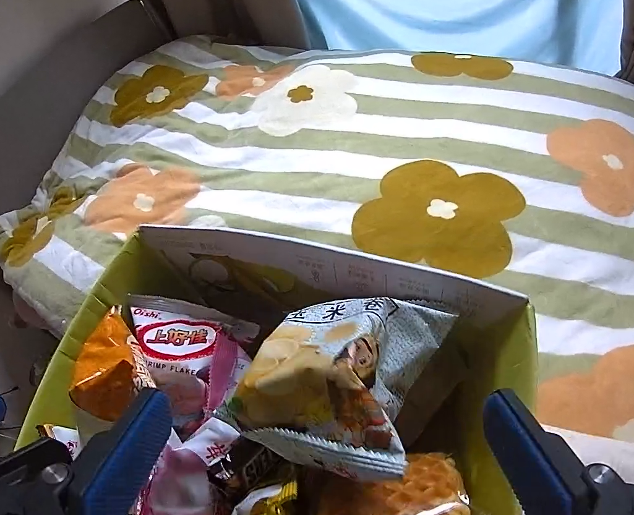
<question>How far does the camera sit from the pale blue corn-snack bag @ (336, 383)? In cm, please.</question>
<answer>~16.0 cm</answer>
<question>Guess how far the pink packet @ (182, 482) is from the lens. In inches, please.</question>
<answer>~7.4 in</answer>
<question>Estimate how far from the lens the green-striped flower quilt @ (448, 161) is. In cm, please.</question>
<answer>~67.2 cm</answer>
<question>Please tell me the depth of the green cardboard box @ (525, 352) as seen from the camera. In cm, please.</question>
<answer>~17.1 cm</answer>
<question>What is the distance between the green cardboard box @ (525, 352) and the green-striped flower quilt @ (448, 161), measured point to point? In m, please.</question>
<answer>~0.570 m</answer>
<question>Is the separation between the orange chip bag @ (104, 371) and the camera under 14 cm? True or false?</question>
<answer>False</answer>
